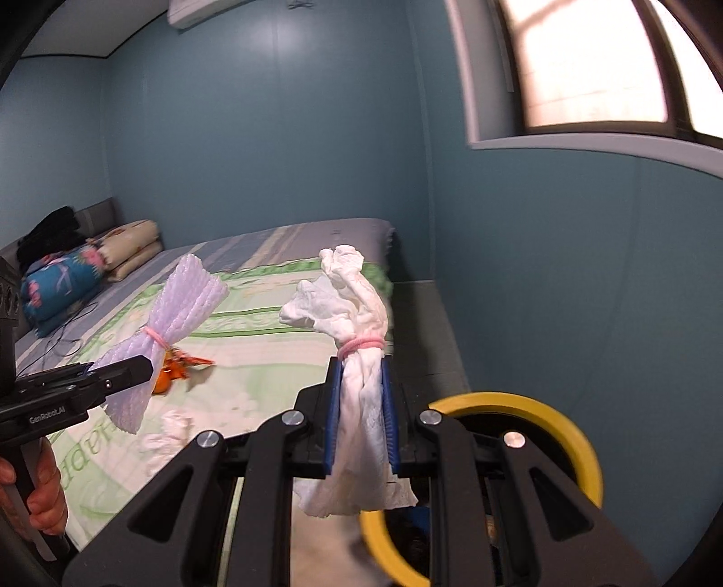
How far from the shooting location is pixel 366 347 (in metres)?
0.123

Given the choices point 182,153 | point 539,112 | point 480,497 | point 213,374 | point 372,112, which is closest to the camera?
point 480,497

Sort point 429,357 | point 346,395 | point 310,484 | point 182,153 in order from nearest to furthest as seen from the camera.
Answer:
point 310,484
point 346,395
point 429,357
point 182,153

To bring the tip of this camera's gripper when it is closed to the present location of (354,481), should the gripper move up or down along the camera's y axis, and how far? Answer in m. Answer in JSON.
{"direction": "down", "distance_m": 0.037}

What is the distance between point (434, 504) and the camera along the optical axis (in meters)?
0.048

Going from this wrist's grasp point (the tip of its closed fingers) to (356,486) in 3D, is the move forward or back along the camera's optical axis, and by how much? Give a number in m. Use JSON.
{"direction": "back", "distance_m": 0.040}

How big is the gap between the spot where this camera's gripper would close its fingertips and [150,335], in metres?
0.157

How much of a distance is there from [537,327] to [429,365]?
0.732m

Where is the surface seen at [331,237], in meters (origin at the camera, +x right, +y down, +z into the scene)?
(-0.140, -0.267, 1.315)

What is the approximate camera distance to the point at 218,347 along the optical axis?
0.547m

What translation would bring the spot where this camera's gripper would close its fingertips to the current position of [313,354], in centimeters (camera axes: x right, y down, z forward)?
(-8.5, 7.0, 34.5)

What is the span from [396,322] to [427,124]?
117.4cm

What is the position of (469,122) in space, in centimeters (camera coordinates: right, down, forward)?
(34.7, -54.5, 71.6)

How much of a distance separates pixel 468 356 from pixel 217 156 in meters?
1.917

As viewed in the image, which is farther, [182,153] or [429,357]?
[182,153]

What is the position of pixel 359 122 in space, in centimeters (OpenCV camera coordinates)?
(-1.2, -101.4, 142.5)

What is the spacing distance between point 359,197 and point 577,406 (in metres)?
1.576

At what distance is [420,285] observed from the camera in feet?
5.930

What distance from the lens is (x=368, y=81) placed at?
4.254 feet

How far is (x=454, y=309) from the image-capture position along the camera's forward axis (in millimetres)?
1266

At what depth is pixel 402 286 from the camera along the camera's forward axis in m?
1.825

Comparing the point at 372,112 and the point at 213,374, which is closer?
the point at 213,374

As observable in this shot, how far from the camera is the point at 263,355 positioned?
19.38 inches

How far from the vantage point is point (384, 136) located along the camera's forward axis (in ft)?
4.775

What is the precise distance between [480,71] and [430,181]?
3.075ft

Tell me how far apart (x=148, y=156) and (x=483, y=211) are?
2.359 meters

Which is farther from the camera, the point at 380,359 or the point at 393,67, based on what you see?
the point at 393,67
